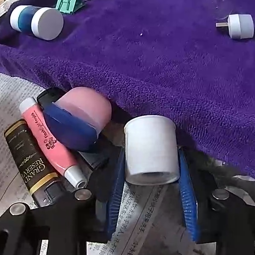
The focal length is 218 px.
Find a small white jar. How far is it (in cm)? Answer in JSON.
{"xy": [151, 151], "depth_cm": 10.3}
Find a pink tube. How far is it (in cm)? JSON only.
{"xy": [51, 140], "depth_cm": 12.9}
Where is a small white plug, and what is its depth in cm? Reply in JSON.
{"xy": [239, 26], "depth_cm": 17.2}
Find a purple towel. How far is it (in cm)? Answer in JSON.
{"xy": [164, 55], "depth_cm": 18.1}
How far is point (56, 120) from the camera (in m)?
0.117
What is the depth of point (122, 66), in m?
0.177
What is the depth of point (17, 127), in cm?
14.0
